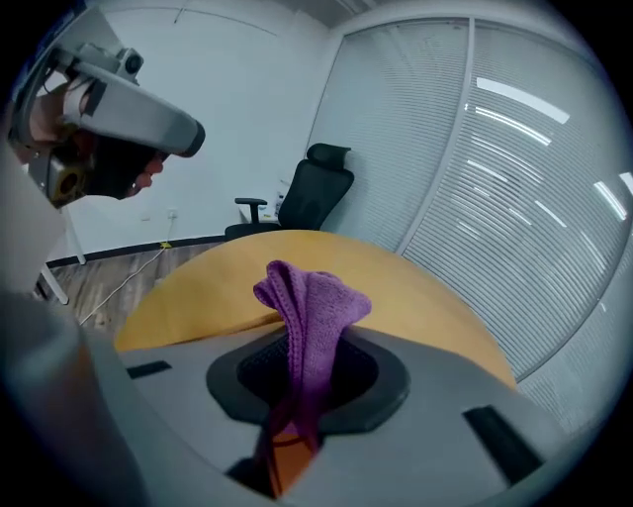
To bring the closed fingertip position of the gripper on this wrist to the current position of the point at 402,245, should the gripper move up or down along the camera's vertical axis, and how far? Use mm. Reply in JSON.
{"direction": "up", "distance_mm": 86}

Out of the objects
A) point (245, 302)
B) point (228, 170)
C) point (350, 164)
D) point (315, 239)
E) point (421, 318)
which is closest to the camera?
point (245, 302)

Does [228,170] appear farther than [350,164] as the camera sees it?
Yes

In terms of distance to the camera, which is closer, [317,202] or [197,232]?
[317,202]

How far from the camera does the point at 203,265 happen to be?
27.6 cm

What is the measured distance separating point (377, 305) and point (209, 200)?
1641 millimetres

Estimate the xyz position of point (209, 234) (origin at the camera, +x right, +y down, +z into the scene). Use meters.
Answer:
(-1.172, -0.183, 1.437)

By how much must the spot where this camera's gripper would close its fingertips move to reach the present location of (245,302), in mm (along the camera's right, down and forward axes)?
(-118, 39, 139)

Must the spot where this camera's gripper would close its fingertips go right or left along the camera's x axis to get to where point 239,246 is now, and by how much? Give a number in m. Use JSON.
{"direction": "left", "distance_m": 0.196}

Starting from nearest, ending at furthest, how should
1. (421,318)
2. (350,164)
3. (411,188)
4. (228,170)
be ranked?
(421,318)
(411,188)
(350,164)
(228,170)

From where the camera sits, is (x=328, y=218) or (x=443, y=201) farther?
(x=328, y=218)

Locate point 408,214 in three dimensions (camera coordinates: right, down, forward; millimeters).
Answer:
(528, -207, 756)

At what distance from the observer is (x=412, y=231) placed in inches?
29.09

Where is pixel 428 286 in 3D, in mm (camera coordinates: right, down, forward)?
(443, 141, 498)

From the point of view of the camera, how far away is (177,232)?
1.203 m

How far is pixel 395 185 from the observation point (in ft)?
2.587

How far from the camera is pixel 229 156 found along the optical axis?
3.750 ft

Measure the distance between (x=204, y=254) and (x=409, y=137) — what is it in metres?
1.097

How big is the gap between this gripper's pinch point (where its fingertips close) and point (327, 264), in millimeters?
321

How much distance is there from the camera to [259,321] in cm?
22.3

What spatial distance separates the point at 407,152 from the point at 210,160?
1547 millimetres

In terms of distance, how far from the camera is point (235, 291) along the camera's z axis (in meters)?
0.256

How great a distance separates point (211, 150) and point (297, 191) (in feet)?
2.929

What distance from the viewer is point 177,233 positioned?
1207mm

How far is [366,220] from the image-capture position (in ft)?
3.207

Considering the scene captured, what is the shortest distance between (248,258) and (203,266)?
0.345 feet

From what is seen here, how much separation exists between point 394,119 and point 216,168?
1480 millimetres
